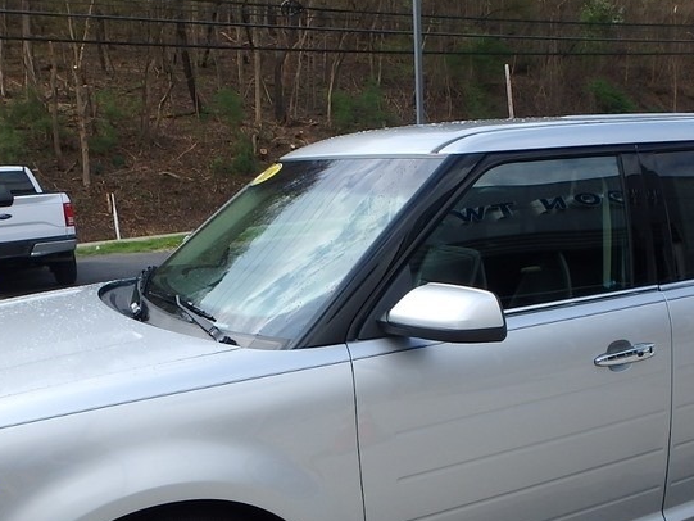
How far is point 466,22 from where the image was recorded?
3975 centimetres

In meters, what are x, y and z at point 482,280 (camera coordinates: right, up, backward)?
(0.44, -0.07, -2.91)

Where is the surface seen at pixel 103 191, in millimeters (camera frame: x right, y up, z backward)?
(-7343, 2032, -27538)

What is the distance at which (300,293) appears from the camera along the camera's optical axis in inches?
109

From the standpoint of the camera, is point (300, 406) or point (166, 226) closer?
point (300, 406)

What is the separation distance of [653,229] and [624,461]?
0.85m

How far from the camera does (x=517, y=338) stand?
2.81m

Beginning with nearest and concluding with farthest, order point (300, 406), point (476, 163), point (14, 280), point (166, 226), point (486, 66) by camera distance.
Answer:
point (300, 406) → point (476, 163) → point (14, 280) → point (166, 226) → point (486, 66)

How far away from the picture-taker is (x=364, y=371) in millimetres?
2560

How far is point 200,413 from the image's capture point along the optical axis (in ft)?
7.71

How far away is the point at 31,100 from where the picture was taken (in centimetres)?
2901

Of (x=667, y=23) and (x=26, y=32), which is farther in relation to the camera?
(x=667, y=23)

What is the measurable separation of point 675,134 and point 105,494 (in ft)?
7.95

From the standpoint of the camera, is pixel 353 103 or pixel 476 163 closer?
pixel 476 163

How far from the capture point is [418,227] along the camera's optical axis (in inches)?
111

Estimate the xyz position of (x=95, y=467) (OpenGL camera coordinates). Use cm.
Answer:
(-62, -52, -221)

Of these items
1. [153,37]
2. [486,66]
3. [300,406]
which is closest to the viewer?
[300,406]

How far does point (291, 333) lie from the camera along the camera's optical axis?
262 centimetres

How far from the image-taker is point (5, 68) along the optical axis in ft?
101

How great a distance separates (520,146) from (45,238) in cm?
1103

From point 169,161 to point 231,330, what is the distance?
27.9 m

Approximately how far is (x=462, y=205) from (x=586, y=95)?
42.2m

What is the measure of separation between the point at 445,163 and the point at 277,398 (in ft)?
3.26
